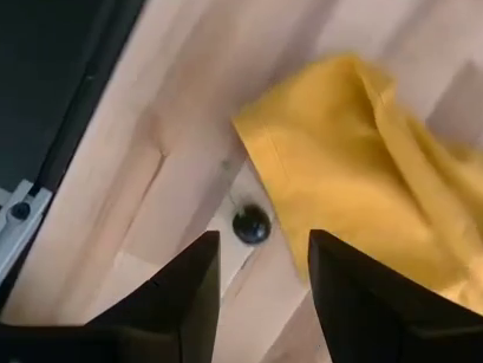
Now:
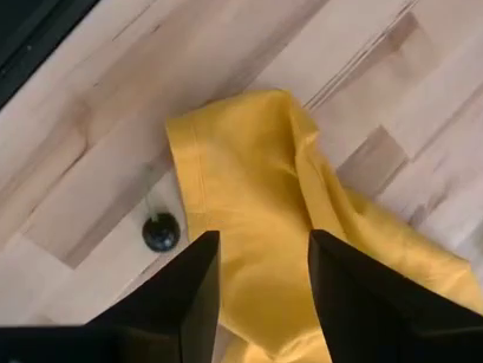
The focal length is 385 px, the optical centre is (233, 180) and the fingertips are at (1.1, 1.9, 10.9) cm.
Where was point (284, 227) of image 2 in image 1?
[376, 195]
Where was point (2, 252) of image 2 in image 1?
[110, 271]
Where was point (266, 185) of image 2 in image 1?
[349, 155]
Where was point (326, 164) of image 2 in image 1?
[412, 117]
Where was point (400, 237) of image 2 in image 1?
out of view
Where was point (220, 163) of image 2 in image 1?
[295, 145]
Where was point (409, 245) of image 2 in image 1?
out of view
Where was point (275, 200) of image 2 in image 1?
[362, 169]
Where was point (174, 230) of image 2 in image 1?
[263, 220]
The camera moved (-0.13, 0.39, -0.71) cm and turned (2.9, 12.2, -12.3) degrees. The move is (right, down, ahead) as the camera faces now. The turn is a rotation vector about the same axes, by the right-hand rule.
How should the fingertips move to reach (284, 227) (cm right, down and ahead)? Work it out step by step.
In image 1: (376, 195)
Lens distortion: small
With the camera's turn undone = (376, 195) rotated by (-2.9, -12.2, 12.3) degrees = (281, 233)
Parallax in y = 233 − 227 = 6 px, too small to triangulate
Depth ≈ 25.3 cm
Right of the camera = (x − centre x) × depth ÷ focal length = (284 − 233) × 25.3 ÷ 385 = 3.4 cm
Down from the camera = (y − centre y) × depth ÷ focal length = (227 − 180) × 25.3 ÷ 385 = 3.1 cm
Offset = (right, down, depth) − fingertips = (3.4, 3.1, 25.3) − (1.1, 1.9, 10.9) = (2.3, 1.2, 14.4) cm
If I closed now, would that point be between the fingertips? no
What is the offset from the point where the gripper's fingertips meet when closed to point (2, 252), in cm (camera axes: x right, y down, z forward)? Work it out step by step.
In image 1: (110, 271)
Lens distortion: small, but there's too little parallax to triangulate reliably
Depth ≈ 24.0 cm
Right of the camera = (x − centre x) × depth ÷ focal length = (2 − 233) × 24.0 ÷ 385 = -14.4 cm
Down from the camera = (y − centre y) × depth ÷ focal length = (252 − 180) × 24.0 ÷ 385 = 4.5 cm
Offset = (right, down, depth) − fingertips = (-14.4, 4.5, 24.0) − (1.1, 1.9, 10.9) = (-15.5, 2.6, 13.1) cm
If I closed now, would that point be between the fingertips? no
